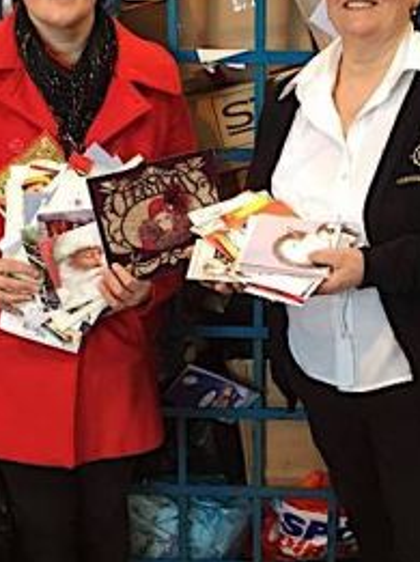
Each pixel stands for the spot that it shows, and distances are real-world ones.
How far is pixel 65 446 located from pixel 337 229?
633 mm

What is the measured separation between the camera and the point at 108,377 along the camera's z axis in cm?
203

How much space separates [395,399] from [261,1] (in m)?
0.79

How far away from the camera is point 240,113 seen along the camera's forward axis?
7.47ft

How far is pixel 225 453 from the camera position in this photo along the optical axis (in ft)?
8.09

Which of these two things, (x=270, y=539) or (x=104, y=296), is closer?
(x=104, y=296)

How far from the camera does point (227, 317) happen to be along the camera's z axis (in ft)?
7.83

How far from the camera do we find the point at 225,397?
94.6 inches

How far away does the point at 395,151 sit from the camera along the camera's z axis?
1715 millimetres

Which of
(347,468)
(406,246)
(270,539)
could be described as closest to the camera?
(406,246)

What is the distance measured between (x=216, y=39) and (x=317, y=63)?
0.48 meters

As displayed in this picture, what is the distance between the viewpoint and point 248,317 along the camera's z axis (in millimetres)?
2382

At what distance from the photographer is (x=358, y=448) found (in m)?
1.95

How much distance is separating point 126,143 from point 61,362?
381mm

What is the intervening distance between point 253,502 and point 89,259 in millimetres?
795

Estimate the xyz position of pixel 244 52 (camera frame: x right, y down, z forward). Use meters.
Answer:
(0.06, -0.41, 2.18)

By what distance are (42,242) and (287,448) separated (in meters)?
0.86

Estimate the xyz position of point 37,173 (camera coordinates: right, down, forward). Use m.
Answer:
(-0.27, -0.17, 1.89)

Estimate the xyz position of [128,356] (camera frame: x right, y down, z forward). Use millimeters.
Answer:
(-142, 131, 2041)

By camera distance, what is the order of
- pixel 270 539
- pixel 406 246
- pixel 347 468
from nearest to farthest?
pixel 406 246
pixel 347 468
pixel 270 539

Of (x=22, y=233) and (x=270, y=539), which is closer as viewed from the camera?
(x=22, y=233)

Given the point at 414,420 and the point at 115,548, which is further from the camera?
the point at 115,548

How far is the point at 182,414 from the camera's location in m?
2.37
